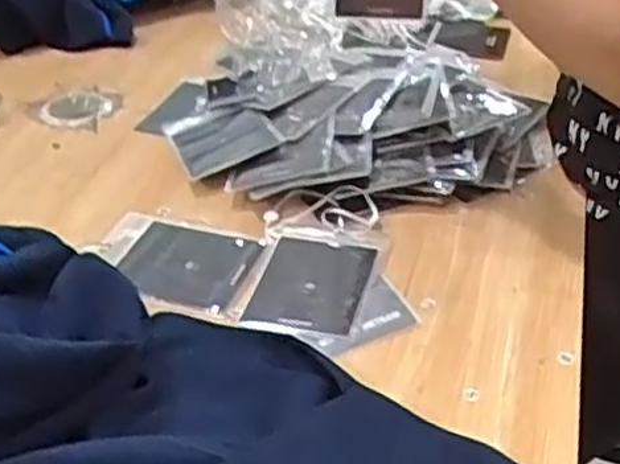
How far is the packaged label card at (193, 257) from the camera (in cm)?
66.1
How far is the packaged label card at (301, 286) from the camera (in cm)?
64.1
